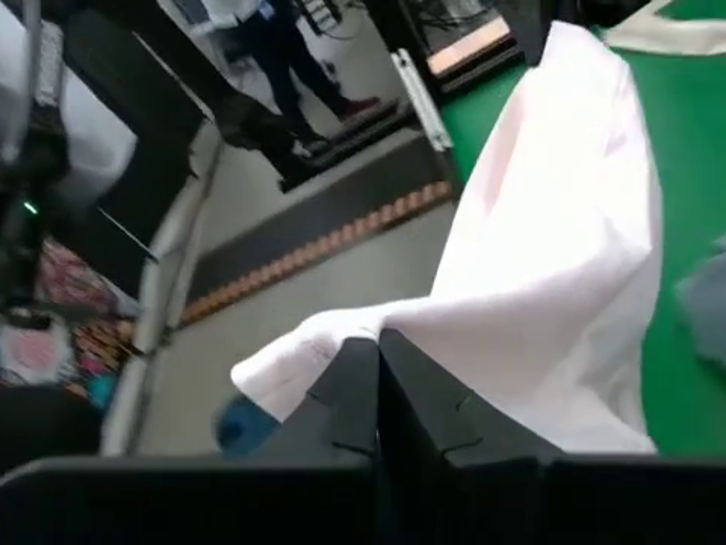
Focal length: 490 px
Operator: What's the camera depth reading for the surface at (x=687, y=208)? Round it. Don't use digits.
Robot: forty-three centimetres
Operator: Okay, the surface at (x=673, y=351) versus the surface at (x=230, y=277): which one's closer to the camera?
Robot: the surface at (x=673, y=351)
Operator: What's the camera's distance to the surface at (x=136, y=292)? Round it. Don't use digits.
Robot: two hundred sixty-two centimetres
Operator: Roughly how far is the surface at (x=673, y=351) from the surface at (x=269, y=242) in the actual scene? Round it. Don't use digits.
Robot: two hundred nine centimetres
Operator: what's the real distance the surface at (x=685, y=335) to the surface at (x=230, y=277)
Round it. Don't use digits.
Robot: two hundred sixteen centimetres
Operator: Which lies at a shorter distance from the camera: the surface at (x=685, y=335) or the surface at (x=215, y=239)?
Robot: the surface at (x=685, y=335)
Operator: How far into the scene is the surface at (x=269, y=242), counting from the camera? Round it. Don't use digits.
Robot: two hundred thirty-four centimetres
